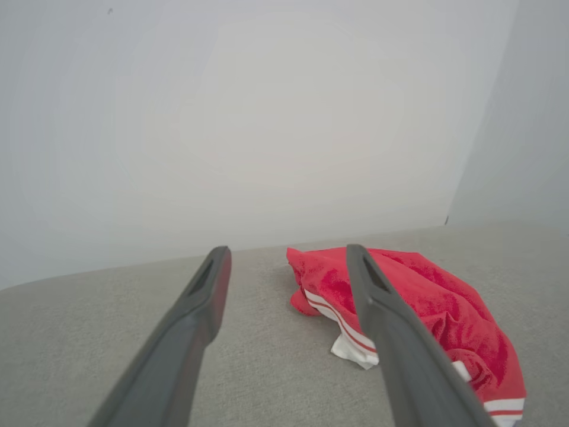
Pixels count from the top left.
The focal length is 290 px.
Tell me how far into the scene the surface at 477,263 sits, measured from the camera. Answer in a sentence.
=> The depth is 45.0 centimeters.
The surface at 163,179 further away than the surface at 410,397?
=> Yep.
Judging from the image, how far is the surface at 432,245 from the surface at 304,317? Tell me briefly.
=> Straight line: 28.5 centimeters.
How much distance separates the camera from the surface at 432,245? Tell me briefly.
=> 49.5 centimeters from the camera.
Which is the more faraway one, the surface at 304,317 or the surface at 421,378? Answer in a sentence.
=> I think the surface at 304,317.
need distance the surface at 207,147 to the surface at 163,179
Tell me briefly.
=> Around 9.7 centimeters, point to point.
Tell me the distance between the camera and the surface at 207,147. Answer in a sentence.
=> I'd say 52.7 centimeters.
